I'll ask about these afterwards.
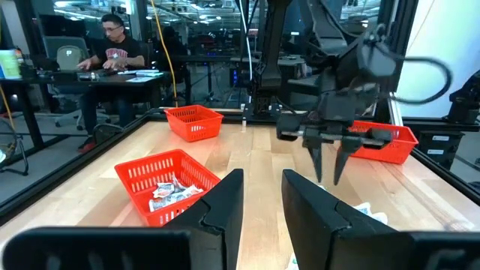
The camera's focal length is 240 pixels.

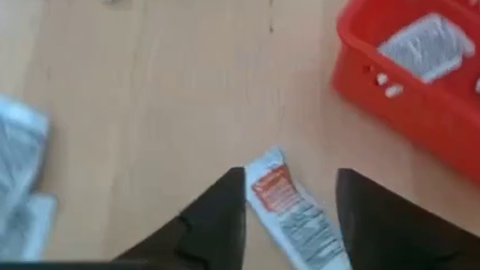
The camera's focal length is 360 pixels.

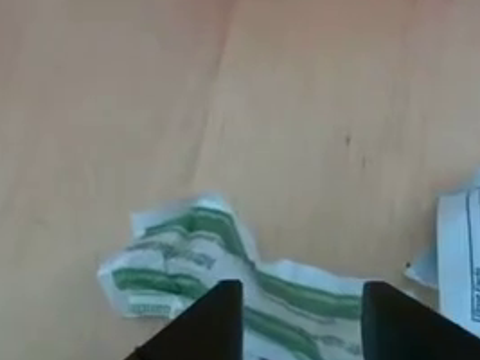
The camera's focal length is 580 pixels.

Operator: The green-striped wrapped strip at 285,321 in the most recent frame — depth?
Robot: 0.14 meters
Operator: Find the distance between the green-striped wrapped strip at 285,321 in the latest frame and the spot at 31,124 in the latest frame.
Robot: 0.09 meters
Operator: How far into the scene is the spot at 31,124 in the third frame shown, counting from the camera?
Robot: 0.16 meters
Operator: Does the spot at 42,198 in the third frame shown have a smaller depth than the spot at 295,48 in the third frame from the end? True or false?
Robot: True
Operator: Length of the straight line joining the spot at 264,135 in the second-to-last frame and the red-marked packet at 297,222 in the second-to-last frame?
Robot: 0.04 meters
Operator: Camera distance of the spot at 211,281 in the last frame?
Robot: 0.14 meters
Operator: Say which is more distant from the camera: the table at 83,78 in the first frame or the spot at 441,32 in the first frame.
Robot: The table at 83,78 in the first frame
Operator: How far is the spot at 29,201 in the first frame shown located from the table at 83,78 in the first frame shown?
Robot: 1.91 meters
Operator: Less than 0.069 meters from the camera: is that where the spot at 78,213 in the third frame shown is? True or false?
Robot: False
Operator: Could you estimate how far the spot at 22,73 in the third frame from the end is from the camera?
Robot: 1.99 meters
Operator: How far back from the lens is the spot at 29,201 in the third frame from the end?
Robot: 0.38 meters
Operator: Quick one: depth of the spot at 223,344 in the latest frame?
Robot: 0.08 meters
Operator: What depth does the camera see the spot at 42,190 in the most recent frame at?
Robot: 0.15 meters
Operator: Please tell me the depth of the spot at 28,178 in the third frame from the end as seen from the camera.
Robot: 1.97 meters
